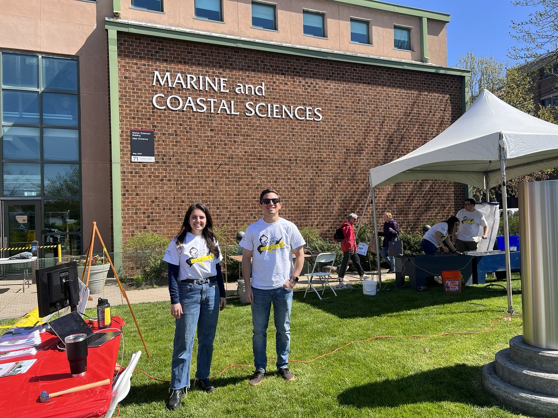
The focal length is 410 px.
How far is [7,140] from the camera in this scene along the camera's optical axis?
11.7m

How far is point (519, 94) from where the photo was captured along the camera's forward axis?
2231 centimetres

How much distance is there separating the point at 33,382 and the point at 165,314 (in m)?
5.04

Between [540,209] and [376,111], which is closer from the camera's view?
[540,209]

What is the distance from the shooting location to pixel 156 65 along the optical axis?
11766 mm

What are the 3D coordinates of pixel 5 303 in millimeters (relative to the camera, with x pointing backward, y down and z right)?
(-8516, 1975, -5673)

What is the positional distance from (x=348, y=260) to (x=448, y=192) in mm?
7390

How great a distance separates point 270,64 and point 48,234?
334 inches

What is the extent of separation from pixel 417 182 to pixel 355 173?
2.56m

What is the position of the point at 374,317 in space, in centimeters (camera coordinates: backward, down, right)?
(-670, 178, 155)

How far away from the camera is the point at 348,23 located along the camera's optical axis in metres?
14.7

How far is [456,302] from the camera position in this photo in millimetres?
7547

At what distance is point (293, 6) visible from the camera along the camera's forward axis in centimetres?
1397

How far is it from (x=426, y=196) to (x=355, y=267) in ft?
18.8

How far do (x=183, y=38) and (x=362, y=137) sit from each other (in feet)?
21.8

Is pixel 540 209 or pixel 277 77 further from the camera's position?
pixel 277 77

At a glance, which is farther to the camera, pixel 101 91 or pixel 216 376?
pixel 101 91

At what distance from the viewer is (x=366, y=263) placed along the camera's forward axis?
504 inches

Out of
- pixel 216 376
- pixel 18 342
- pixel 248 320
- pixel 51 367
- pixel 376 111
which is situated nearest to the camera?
pixel 51 367

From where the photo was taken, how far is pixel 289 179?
522 inches

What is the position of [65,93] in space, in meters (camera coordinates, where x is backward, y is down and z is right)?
(-12.06, -3.41, -6.27)

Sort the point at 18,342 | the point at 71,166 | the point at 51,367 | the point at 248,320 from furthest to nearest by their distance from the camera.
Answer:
the point at 71,166, the point at 248,320, the point at 18,342, the point at 51,367

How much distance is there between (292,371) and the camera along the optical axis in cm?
457
